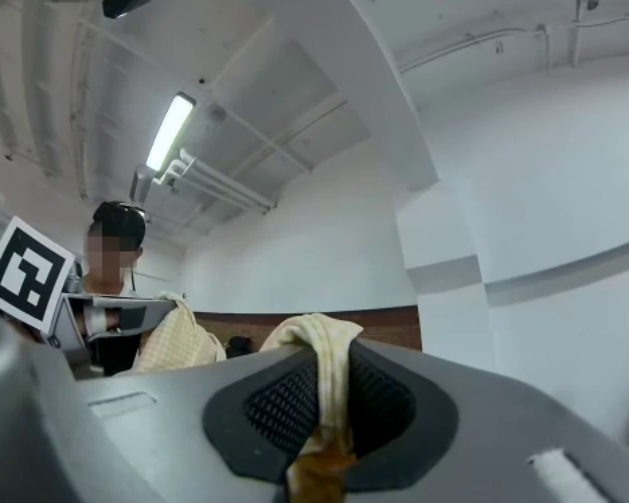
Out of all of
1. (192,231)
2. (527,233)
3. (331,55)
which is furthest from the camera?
(192,231)

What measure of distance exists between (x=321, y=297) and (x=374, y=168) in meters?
1.28

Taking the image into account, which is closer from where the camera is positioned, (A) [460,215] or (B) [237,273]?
(A) [460,215]

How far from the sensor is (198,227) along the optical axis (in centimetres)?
399.6

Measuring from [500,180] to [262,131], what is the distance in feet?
7.62

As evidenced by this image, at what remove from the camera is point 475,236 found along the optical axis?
1045 mm

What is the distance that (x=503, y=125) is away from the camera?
3.197 ft

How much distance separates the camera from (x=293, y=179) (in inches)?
100.21

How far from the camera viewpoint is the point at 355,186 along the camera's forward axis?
183.6cm

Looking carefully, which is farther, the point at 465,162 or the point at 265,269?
the point at 265,269

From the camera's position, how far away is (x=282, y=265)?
2.23 m

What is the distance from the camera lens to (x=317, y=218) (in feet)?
6.74

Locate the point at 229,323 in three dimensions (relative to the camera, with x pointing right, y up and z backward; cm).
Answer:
(-126.3, -105.6, -285.9)

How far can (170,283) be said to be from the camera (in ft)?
15.01

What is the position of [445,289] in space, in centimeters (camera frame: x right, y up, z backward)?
(77.6, -24.2, -105.6)

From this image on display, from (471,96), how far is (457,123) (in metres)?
0.36

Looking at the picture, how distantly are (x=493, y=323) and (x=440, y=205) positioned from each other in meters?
0.81

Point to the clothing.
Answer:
[323,405]
